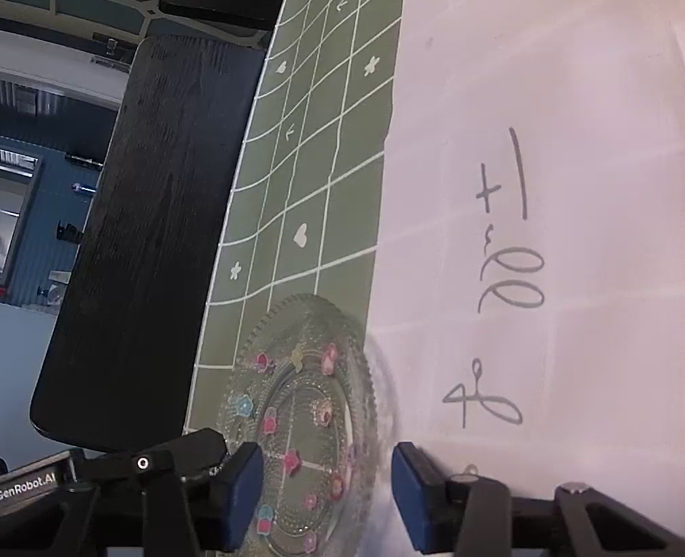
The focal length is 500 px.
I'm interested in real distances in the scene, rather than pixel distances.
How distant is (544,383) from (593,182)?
0.190 ft

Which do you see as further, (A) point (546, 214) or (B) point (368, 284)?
(B) point (368, 284)

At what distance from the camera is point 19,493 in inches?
7.04

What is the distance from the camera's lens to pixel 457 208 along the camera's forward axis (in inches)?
7.03

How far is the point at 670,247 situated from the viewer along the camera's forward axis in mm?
104

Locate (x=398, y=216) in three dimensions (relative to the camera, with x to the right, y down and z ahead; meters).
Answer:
(0.023, -0.026, 0.209)

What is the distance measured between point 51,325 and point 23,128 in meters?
1.049

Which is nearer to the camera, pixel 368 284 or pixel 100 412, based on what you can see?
pixel 368 284

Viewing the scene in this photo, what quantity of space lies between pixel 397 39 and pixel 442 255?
0.473 ft

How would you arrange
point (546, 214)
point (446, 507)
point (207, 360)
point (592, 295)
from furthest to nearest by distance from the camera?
point (207, 360) → point (546, 214) → point (592, 295) → point (446, 507)

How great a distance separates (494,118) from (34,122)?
7.304 ft

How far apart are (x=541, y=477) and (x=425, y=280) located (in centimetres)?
8.5

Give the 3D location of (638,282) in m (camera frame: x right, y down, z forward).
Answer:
(0.073, -0.001, 0.110)

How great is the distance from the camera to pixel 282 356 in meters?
0.264

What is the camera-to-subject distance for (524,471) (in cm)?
12.3

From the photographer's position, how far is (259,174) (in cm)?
37.9

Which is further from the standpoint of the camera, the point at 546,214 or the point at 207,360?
the point at 207,360

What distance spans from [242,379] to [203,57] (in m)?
0.366

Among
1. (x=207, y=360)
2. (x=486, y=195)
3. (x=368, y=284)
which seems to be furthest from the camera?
(x=207, y=360)

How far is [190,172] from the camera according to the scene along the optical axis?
464mm

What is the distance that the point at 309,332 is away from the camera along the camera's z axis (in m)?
0.246

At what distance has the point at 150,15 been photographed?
145.5 centimetres

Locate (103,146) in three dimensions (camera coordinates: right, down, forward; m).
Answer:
(-1.041, -0.607, 2.013)
